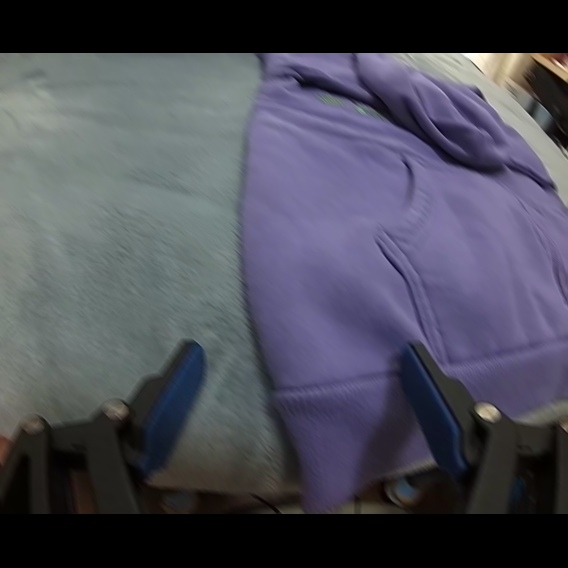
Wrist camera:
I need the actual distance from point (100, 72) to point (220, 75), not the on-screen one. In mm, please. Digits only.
139
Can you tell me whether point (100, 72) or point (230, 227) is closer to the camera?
point (230, 227)
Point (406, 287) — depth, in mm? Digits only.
134
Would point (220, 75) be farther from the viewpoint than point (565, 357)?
yep
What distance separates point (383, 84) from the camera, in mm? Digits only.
297
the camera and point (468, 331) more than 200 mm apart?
nope
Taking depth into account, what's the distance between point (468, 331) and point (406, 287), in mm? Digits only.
37
